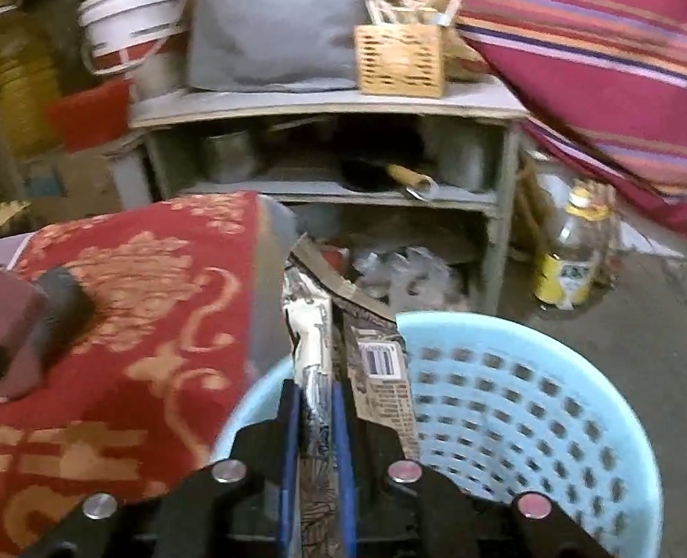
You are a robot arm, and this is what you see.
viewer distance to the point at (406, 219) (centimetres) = 108
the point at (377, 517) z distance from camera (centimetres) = 7
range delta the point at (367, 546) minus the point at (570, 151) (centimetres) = -93
